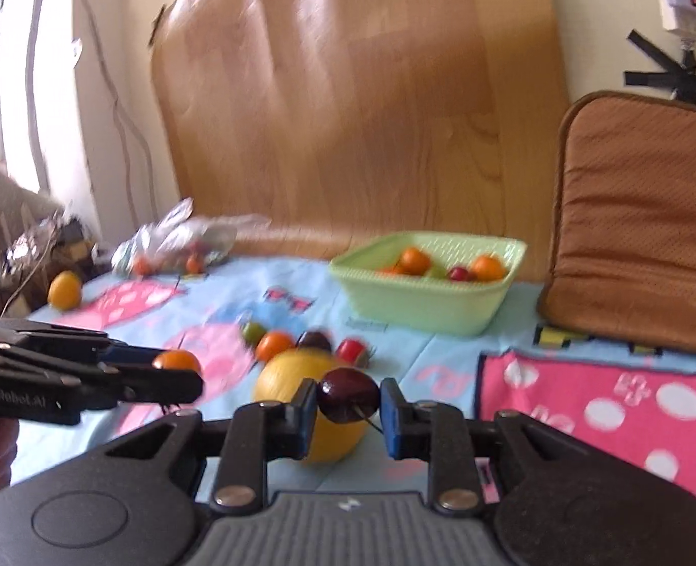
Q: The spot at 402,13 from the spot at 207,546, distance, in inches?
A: 20.3
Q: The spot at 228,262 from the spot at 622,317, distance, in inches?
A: 22.3
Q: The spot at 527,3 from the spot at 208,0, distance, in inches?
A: 21.5
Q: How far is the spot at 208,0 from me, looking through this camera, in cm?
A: 51.9
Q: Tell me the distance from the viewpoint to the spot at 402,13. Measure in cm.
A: 38.5
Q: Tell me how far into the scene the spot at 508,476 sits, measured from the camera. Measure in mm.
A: 66
